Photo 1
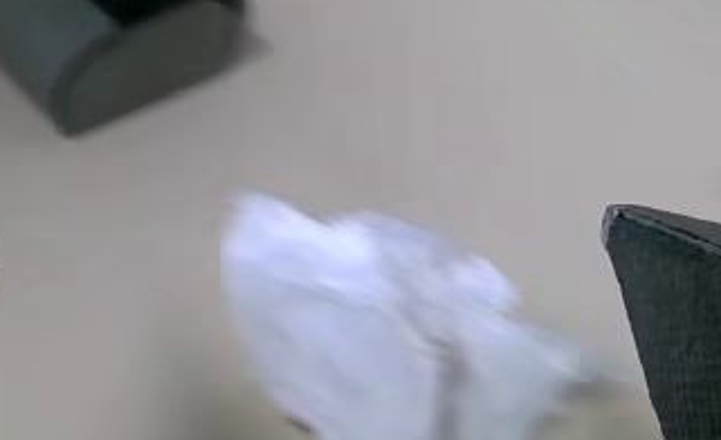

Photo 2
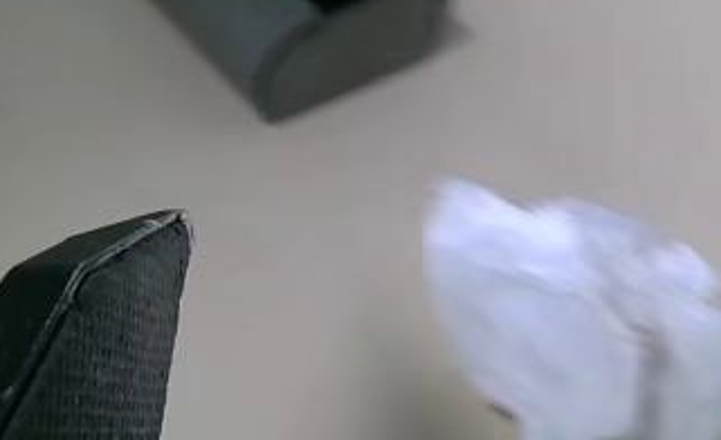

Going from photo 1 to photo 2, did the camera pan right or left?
left

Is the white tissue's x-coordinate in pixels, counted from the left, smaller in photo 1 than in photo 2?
yes

